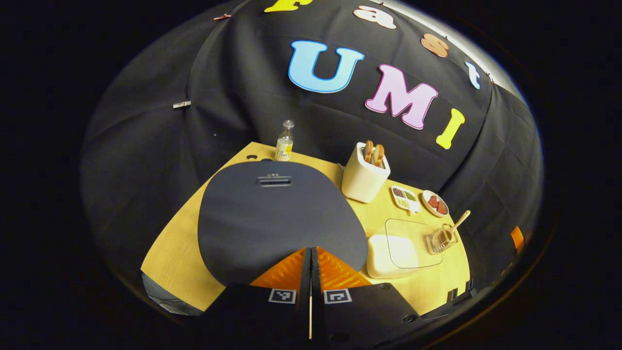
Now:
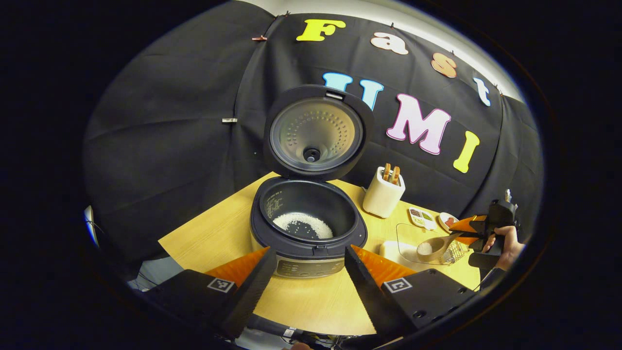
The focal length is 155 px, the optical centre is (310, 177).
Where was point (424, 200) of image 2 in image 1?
[405, 174]
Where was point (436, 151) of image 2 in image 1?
[419, 126]
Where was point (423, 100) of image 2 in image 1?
[408, 73]
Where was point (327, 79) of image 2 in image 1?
[296, 47]
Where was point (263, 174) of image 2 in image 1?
[228, 156]
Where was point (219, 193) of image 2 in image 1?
[184, 186]
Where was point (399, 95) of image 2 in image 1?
[382, 66]
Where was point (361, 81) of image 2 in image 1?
[338, 49]
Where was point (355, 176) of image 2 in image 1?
[330, 149]
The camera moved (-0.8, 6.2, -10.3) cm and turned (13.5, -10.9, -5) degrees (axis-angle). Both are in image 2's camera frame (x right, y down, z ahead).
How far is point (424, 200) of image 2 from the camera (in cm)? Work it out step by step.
Match in image 1: (405, 174)
Lens distortion: too large to triangulate
Depth by eye: about 72.9 cm
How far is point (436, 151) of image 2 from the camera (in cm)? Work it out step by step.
Match in image 1: (419, 126)
Lens distortion: too large to triangulate
Depth by eye: about 64.2 cm
